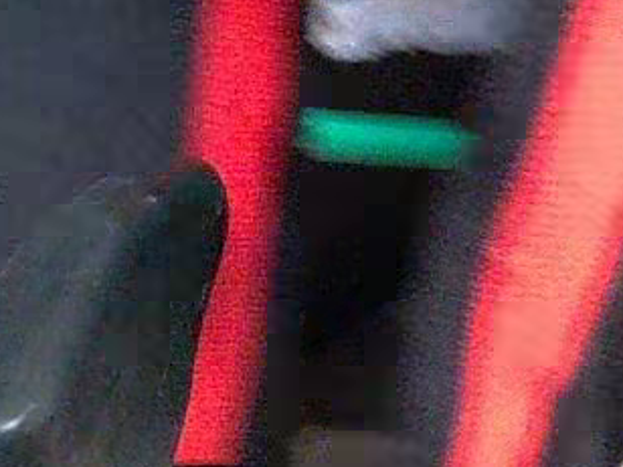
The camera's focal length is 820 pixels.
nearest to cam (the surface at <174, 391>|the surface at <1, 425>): the surface at <1, 425>
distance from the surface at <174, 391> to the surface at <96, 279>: 2 cm
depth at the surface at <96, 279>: 7 cm
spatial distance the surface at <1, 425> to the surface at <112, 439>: 1 cm
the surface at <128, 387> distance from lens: 7 cm
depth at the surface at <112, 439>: 7 cm
